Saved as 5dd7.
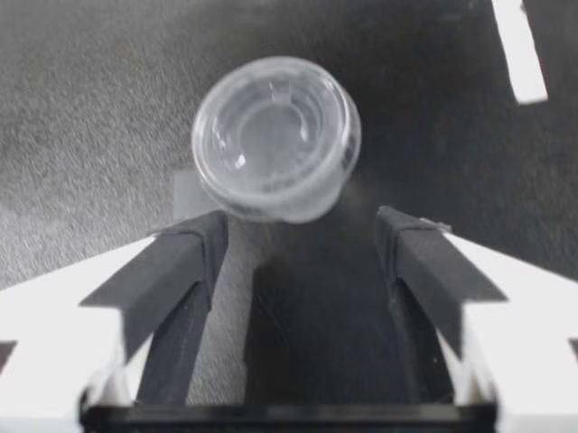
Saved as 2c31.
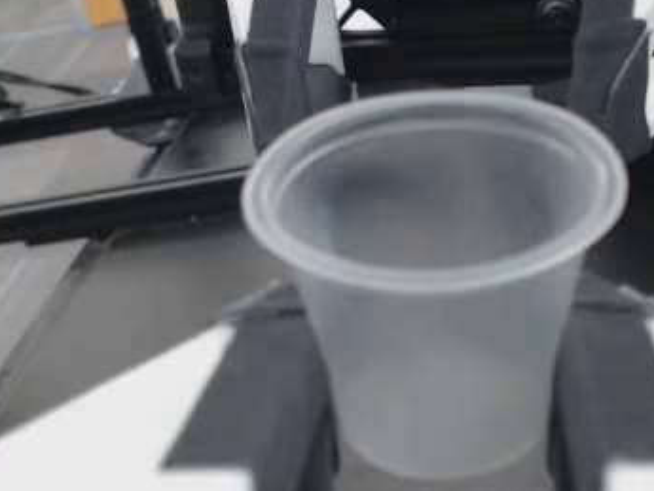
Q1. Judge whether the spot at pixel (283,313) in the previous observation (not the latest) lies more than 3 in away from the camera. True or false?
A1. true

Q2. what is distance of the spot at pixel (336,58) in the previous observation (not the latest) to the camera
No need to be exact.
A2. 8 in

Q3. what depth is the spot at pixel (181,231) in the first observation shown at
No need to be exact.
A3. 4 in

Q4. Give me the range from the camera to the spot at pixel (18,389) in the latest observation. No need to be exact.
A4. 22 in

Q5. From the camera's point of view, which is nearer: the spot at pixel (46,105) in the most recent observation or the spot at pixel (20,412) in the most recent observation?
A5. the spot at pixel (20,412) in the most recent observation

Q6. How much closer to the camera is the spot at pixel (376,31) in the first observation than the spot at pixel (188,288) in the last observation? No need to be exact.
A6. 17 in

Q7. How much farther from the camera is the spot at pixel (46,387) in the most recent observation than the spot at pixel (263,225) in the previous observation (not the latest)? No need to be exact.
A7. 15 in

